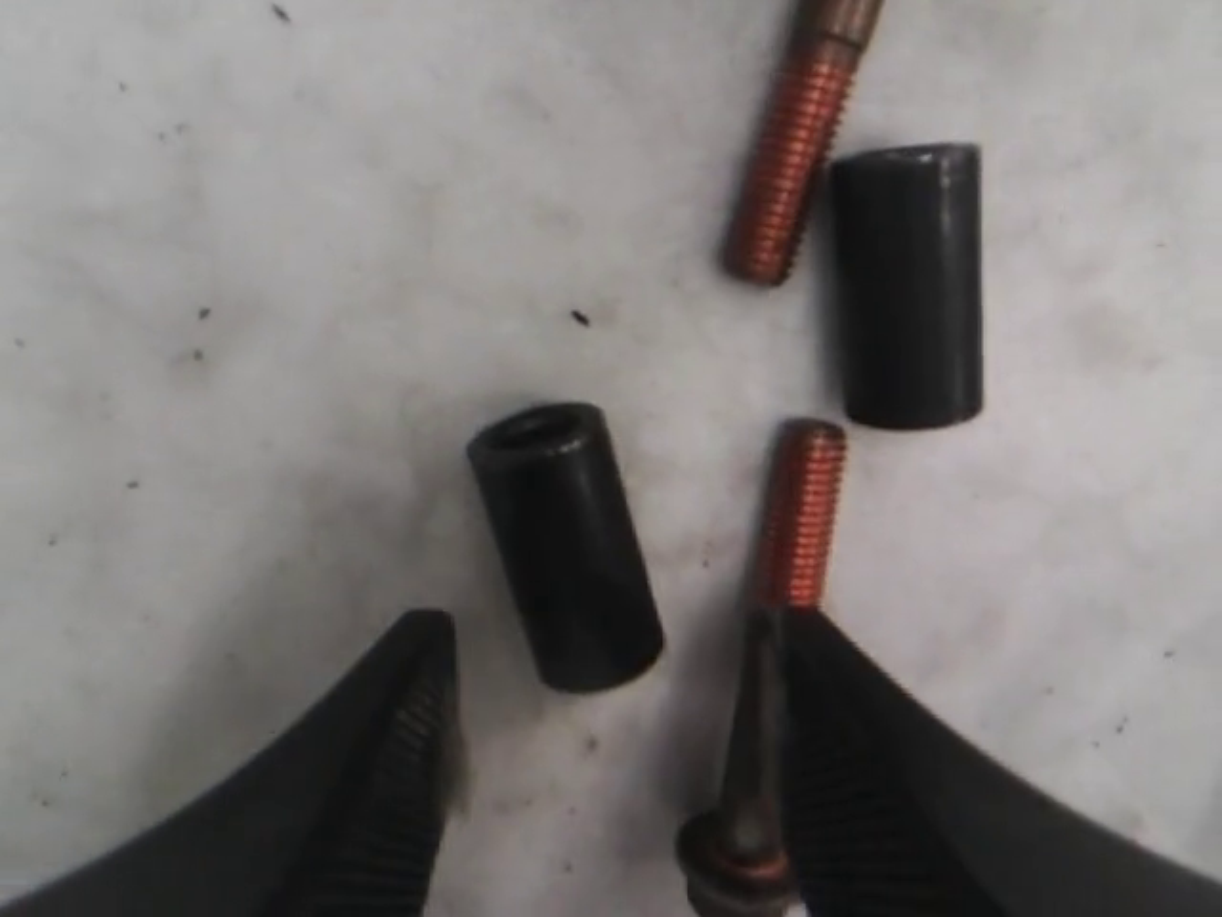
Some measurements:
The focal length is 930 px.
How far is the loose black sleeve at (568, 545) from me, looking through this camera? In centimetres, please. Somewhere near 11.8 cm.
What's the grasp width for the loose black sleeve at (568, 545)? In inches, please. It measures about 0.7 in.
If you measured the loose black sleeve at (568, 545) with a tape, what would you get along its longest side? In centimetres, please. I'd say 3.9 cm.
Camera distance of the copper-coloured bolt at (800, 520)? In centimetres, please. Around 13.2 cm.
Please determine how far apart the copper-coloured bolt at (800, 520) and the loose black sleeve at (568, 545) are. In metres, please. It comes to 0.035 m.
